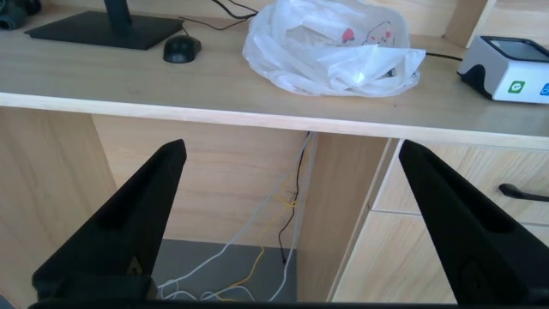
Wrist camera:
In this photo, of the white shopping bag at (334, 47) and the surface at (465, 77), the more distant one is the surface at (465, 77).
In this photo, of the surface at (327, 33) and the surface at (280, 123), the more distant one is the surface at (327, 33).
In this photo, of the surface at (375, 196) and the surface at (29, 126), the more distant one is the surface at (29, 126).
